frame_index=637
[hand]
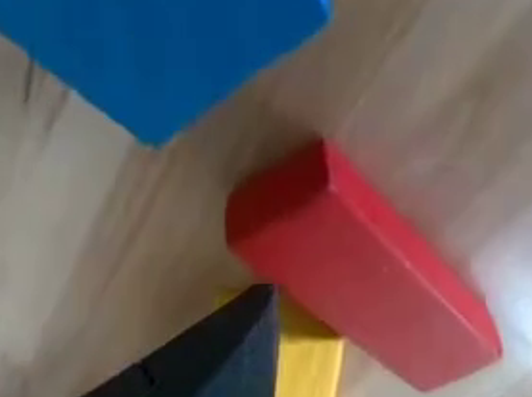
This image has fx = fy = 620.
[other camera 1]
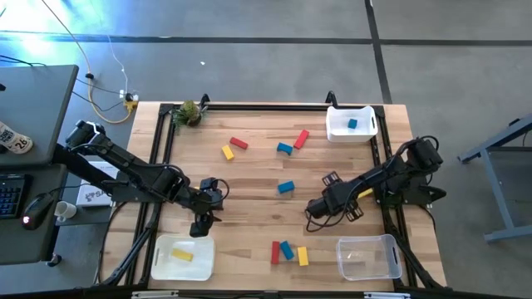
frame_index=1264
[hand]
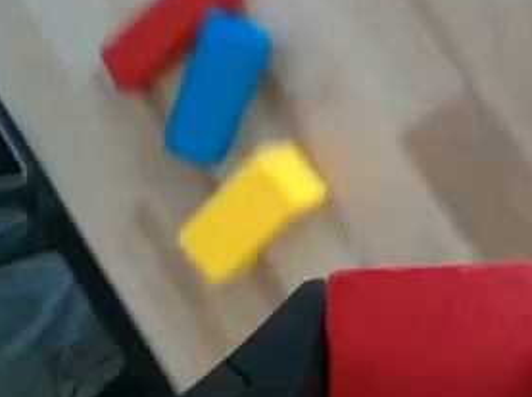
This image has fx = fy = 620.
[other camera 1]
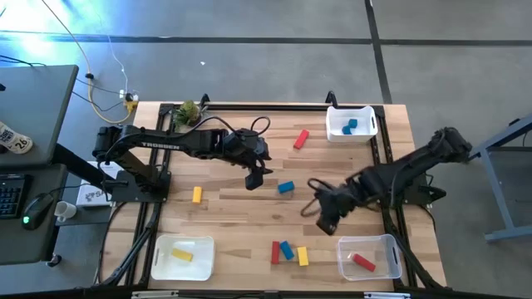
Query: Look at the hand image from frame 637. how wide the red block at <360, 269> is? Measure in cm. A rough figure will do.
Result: About 3 cm.
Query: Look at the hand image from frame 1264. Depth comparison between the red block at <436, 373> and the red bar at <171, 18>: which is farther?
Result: The more distant is the red bar.
